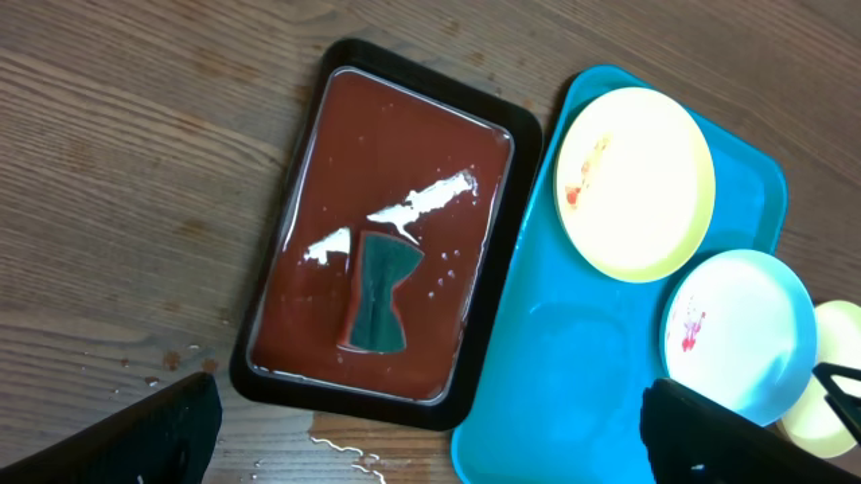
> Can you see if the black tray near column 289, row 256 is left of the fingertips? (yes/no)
yes
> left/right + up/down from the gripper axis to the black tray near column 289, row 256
left 11.1 centimetres, down 8.7 centimetres
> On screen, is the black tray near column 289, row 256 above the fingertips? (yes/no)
yes
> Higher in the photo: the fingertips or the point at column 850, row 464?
the fingertips
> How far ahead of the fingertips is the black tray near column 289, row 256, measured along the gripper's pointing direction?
23.1 centimetres
